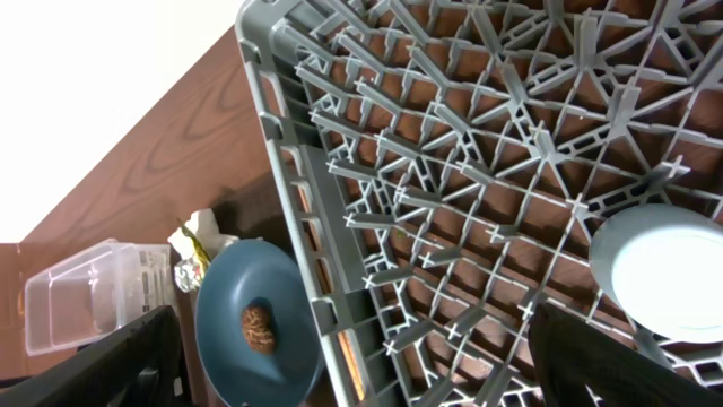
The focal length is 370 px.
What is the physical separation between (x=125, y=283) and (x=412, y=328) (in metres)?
0.405

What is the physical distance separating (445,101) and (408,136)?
5.0cm

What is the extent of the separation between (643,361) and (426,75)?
1.102 feet

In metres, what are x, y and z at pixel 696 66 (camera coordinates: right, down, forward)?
(0.242, -0.097, 0.260)

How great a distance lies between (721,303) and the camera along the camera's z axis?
165mm

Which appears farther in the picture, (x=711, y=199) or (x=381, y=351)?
(x=381, y=351)

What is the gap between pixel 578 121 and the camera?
296mm

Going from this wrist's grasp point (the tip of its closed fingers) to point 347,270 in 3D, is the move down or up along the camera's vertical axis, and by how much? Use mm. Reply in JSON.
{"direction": "down", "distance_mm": 33}

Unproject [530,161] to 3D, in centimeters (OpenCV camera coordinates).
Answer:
(14.6, -3.4, 31.0)

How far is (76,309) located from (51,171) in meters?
0.280

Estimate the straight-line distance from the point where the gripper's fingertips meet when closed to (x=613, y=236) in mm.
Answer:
191

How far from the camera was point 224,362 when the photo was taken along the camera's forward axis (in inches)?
18.26

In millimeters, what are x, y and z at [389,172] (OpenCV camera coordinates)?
(33, -31, 384)

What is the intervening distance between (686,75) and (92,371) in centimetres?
36.6

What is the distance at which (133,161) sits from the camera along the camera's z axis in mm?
675

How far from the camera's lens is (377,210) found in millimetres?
389

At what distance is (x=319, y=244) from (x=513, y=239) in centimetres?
17.4

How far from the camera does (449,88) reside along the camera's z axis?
1.166 feet

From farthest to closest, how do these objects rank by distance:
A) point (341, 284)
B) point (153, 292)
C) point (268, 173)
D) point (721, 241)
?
point (153, 292) → point (268, 173) → point (341, 284) → point (721, 241)

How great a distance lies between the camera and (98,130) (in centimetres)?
66.8

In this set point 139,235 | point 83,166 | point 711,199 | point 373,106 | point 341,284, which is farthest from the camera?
point 83,166

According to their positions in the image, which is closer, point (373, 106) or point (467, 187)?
point (467, 187)

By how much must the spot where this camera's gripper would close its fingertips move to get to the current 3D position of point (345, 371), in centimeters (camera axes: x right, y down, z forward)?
(-1.1, 10.7, 21.1)

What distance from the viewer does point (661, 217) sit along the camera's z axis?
192 millimetres

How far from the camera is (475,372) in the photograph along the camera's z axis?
33.1 cm

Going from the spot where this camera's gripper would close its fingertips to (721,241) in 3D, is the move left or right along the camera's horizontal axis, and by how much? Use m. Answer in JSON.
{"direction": "right", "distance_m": 0.166}

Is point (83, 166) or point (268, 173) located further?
point (83, 166)
